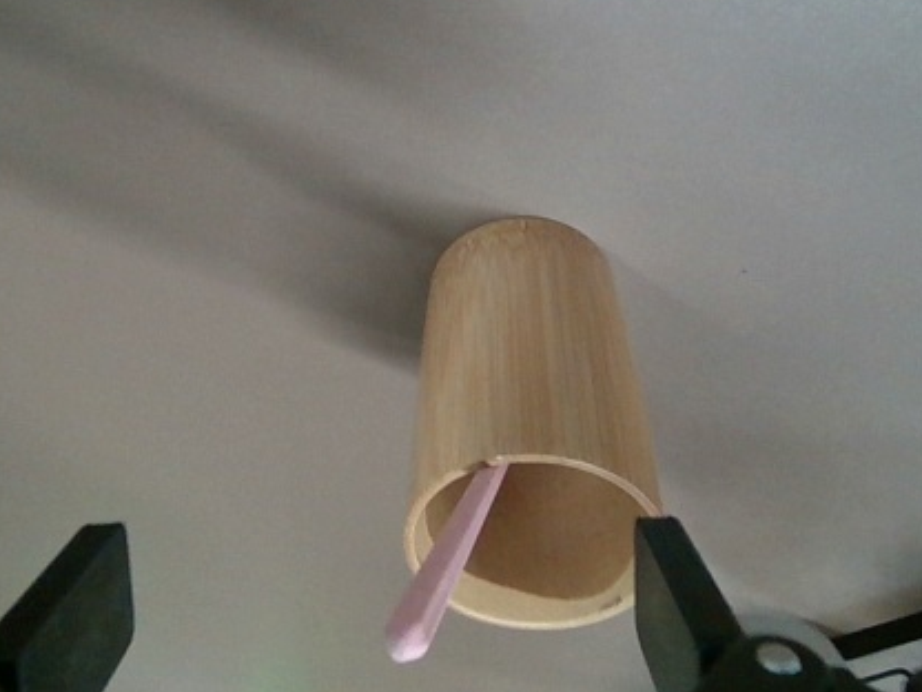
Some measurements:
* **the bamboo holder est. width:** 74 millimeters
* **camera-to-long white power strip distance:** no long white power strip in this image
* **pink chopstick pixel:** (448, 568)
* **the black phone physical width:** not in this picture
